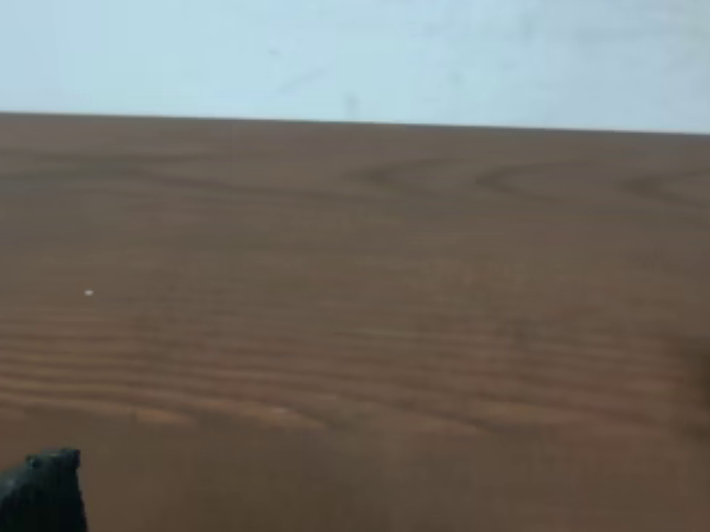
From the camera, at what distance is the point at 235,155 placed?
564 mm

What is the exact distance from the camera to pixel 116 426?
33.1 centimetres

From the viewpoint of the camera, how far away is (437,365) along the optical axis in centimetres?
35.7

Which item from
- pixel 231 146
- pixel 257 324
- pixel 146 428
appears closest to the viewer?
pixel 146 428

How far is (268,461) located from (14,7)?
46.9 cm

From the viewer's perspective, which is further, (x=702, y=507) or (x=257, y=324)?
(x=257, y=324)

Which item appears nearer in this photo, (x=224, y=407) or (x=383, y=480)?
(x=383, y=480)

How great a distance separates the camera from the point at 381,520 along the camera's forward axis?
0.286 meters

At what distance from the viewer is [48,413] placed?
33.9cm

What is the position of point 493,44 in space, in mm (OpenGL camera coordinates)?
(113, 179, -557)

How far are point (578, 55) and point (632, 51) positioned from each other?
4.4 centimetres

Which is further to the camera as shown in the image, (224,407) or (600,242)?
(600,242)

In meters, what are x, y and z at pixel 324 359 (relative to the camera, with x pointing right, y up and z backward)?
(-0.015, -0.047, -0.364)

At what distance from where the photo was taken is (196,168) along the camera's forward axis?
546 mm

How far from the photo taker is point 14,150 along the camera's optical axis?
0.577 m

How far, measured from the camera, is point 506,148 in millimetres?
564

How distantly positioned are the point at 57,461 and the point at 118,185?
1.496ft

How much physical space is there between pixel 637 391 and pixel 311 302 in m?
0.180

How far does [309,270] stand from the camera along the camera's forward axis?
0.429 meters

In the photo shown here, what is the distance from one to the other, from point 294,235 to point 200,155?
14.7cm

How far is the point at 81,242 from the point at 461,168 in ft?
0.891

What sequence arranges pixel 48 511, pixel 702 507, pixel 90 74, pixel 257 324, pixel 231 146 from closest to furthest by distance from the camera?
pixel 48 511
pixel 702 507
pixel 257 324
pixel 231 146
pixel 90 74

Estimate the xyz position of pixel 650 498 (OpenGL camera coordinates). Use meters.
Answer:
(0.123, -0.097, -0.288)
